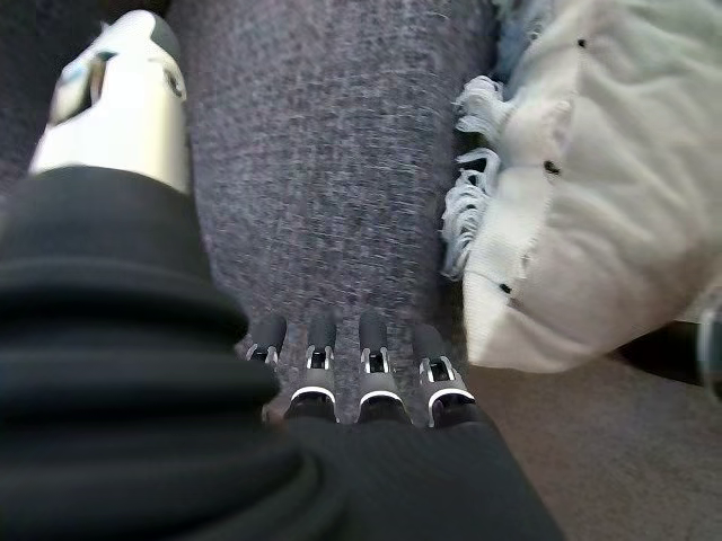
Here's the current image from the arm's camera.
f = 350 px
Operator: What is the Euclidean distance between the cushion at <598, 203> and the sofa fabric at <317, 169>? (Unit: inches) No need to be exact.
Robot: 7 in
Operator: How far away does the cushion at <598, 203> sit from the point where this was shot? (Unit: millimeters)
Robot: 199 mm
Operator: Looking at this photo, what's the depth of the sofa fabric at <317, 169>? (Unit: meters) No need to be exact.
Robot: 0.27 m
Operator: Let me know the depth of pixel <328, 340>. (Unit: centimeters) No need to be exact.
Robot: 16 cm
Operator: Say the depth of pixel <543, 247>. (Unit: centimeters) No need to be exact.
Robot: 21 cm
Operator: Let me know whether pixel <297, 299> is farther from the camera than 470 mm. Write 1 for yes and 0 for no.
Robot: 0
